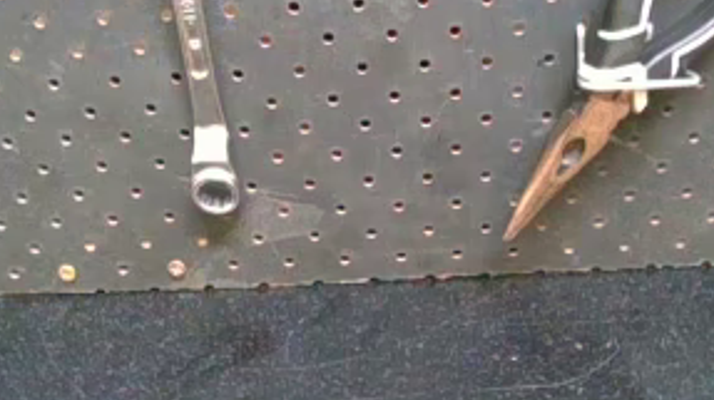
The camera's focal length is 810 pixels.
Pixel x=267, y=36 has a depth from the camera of 33.1 cm.
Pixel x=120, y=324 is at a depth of 36.5 cm.
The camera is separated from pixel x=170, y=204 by 36.6 cm.
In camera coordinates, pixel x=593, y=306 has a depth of 35.7 cm.
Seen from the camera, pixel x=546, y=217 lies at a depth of 36.7 cm.
